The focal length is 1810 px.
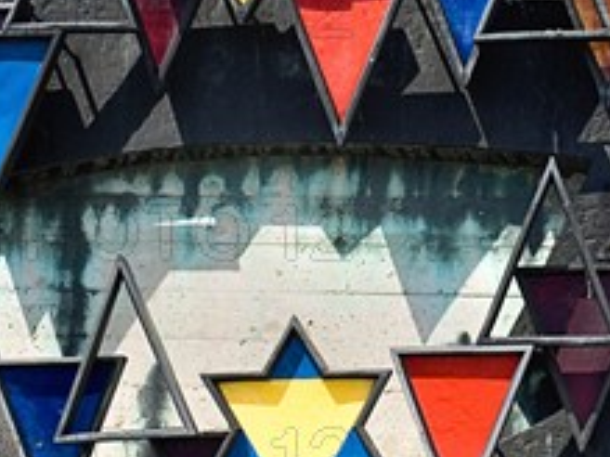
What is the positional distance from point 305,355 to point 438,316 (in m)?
0.64

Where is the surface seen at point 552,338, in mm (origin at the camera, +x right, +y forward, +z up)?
(815, 5985, -363)

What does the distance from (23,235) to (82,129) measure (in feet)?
1.49

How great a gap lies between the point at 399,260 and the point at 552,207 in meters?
0.57

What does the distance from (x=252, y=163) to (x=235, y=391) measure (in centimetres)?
93

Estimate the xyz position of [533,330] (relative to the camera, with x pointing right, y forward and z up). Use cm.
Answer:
(77, 616, -35)

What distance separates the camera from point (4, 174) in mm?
6141

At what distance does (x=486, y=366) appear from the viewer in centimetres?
599

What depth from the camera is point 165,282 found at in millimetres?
6465

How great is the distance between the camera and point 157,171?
652cm

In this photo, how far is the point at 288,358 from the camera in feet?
19.8

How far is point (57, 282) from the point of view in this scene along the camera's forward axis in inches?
254

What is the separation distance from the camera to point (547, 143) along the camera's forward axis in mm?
6348

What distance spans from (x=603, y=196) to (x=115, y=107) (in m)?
1.72

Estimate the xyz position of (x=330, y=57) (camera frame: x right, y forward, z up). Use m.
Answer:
(0.08, 6.23, 0.58)

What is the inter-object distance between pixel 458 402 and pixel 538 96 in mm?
1141

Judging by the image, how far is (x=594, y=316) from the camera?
20.0ft

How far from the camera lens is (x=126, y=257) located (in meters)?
6.46
